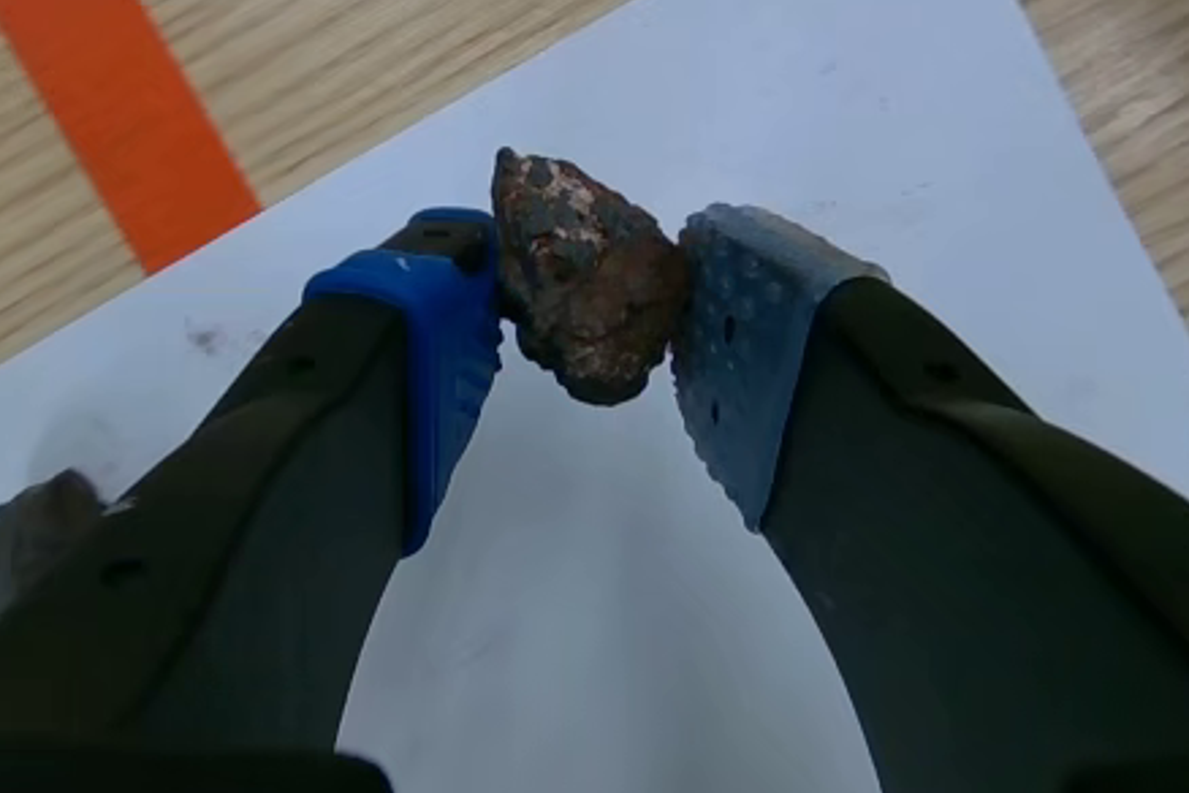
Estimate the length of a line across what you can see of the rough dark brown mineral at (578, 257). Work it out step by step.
Actual size ≈ 2.3 cm
Edges: (522, 346), (618, 195)
Size in the image = sqrt((618 - 522)^2 + (346 - 195)^2) = 179 px
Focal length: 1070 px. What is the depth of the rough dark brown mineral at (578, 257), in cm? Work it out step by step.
Depth = focal length * actual size / size in the image = 1070 * 2.3 / 179 = 13.7 cm
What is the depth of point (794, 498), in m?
0.119
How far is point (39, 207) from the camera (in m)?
0.156
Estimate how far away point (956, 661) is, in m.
0.090
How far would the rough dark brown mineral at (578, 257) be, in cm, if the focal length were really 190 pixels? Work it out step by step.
Depth = focal length * actual size / size in the image = 190 * 2.3 / 179 = 2.4 cm
